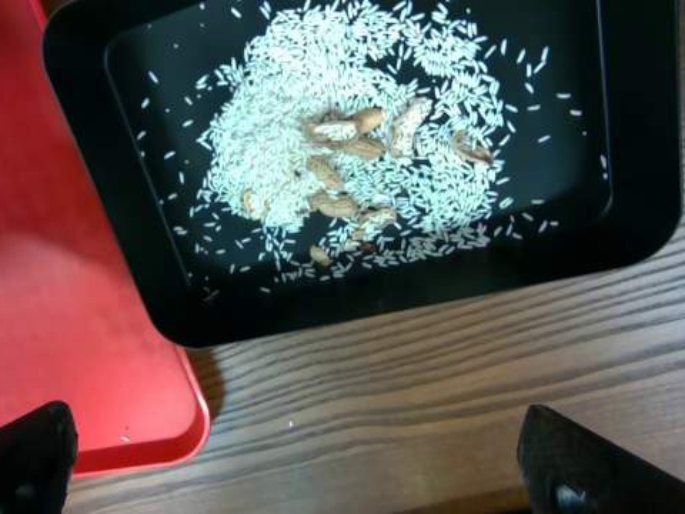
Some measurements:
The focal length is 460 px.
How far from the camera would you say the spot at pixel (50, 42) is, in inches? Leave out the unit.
8.0

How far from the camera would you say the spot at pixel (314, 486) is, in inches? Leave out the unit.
13.5

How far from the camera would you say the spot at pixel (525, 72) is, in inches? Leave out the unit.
9.3

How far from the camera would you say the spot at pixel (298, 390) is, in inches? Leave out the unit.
12.4

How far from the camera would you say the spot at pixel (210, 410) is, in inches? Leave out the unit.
12.7

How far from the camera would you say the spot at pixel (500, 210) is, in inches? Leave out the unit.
10.3

